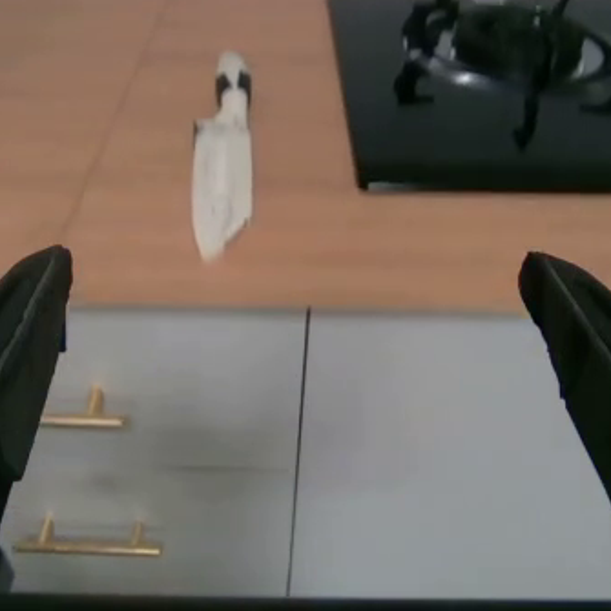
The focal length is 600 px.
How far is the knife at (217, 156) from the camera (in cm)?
39.6
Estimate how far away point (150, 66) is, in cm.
49.7
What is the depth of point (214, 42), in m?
0.527
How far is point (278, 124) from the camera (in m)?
0.436
